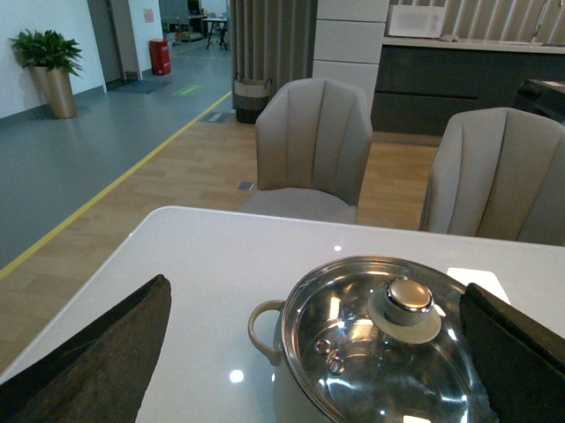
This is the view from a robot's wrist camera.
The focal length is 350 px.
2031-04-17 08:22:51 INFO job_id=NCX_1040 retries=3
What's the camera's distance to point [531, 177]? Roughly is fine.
Around 1096 mm.
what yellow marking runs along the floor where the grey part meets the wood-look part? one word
stripe
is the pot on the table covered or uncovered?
it's covered, with its lid on top.
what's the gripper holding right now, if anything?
nothing, its fingers look empty
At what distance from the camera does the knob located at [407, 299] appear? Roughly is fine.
That's 320 mm.
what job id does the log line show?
the job id is NCX_1040.
